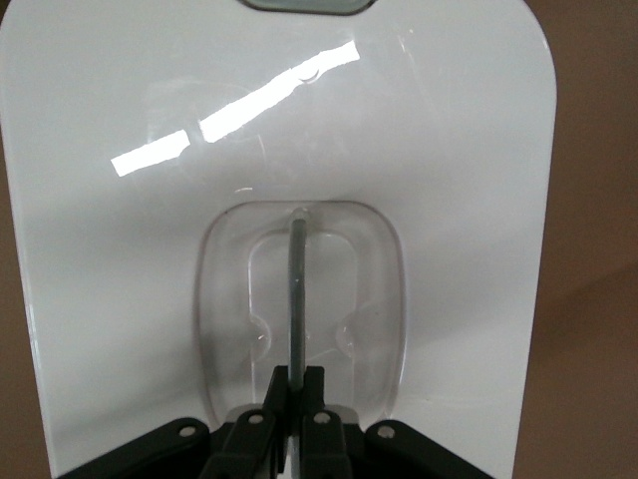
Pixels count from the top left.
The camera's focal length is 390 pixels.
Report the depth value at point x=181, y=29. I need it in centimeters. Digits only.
17.6

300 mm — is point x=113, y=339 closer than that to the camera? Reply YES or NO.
YES

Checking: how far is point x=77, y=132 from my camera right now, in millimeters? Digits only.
177

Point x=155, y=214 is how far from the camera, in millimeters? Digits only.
188

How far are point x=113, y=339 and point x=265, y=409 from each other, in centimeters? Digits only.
11.7

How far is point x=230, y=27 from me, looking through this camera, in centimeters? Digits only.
17.8

